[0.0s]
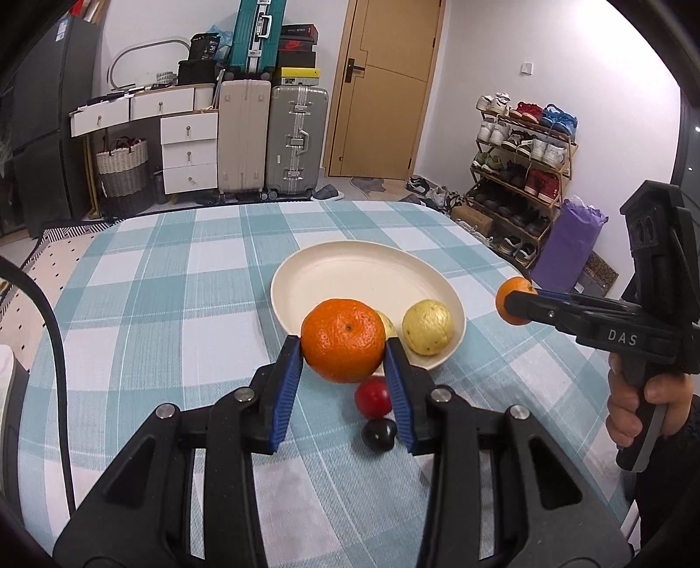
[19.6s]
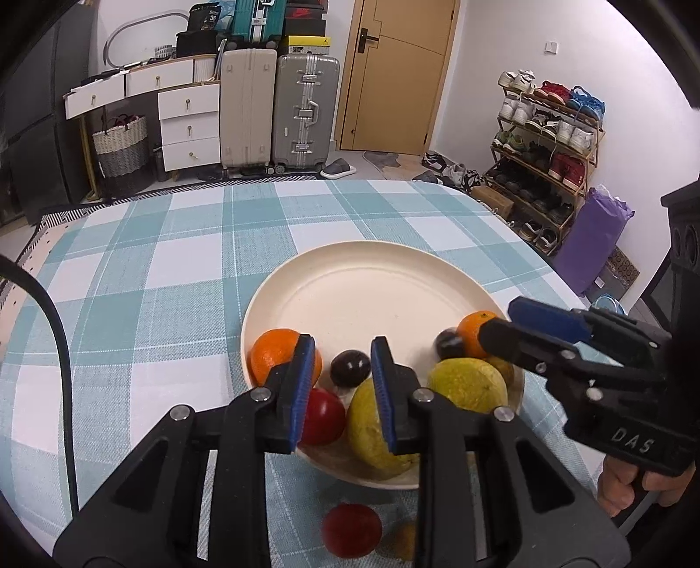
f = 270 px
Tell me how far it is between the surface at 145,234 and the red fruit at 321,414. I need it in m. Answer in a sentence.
The real-world distance between the surface at 145,234 and the red fruit at 321,414 is approximately 0.325 m.
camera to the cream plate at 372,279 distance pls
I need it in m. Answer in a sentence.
The camera is separated from the cream plate at 372,279 by 0.270 m.
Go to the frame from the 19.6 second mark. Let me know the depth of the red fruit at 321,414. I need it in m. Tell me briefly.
The depth of the red fruit at 321,414 is 0.135 m.
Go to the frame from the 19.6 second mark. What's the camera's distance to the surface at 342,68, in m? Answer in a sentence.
The surface at 342,68 lies at roughly 1.749 m from the camera.
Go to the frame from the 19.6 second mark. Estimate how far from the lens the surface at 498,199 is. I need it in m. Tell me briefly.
The surface at 498,199 sits 1.596 m from the camera.
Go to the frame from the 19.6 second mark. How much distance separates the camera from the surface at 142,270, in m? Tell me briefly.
The depth at the surface at 142,270 is 0.244 m.
